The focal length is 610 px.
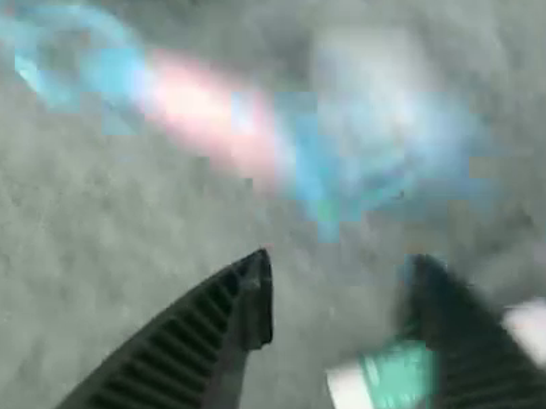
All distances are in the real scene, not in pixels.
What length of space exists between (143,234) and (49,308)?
0.039m

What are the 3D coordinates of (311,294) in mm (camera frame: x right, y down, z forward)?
(13, 31, 213)

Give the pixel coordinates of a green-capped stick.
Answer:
[389, 385]

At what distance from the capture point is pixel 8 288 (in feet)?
0.677

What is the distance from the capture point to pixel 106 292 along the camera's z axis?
20.9cm

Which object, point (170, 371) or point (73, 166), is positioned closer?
point (170, 371)

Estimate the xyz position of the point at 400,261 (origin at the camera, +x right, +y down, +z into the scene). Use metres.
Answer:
(0.045, 0.020, 0.213)

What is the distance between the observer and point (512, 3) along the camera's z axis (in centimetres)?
20.1

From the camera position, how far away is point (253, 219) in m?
0.207

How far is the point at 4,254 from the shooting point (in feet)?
0.670

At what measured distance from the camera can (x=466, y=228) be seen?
0.696 ft

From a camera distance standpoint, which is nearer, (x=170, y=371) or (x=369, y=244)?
(x=170, y=371)

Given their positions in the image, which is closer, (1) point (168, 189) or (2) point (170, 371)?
(2) point (170, 371)

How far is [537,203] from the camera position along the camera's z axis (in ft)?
0.696

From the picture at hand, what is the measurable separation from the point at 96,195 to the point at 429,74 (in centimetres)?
11.7

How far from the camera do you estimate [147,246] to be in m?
0.207

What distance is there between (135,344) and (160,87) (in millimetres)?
117

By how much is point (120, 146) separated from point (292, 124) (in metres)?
0.056
